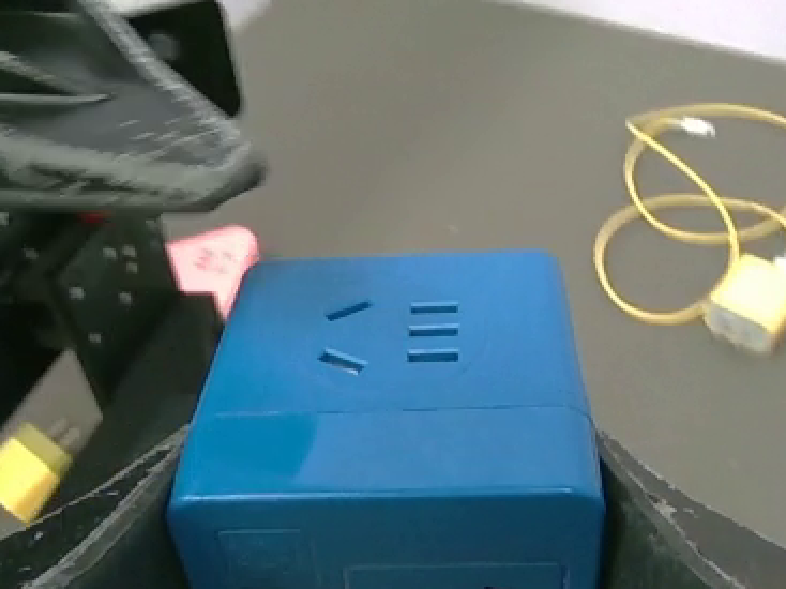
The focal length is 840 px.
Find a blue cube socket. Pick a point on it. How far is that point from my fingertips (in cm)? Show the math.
Where the fingertips would meet: pixel (398, 446), depth ≈ 14.9 cm
Blue cube socket: pixel (388, 506), depth ≈ 10.8 cm
Forward = object depth − fingertip depth = 10.8 − 14.9 = -4.1 cm
Right of the fingertips ≈ 0.0 cm
Down from the fingertips ≈ 0.2 cm
Distance = √(forward² + right² + down²) = √((-4.1)² + 0.0² + 0.2²) = 4.1 cm
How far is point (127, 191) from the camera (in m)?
0.118
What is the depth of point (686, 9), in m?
0.671
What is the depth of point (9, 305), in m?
0.199
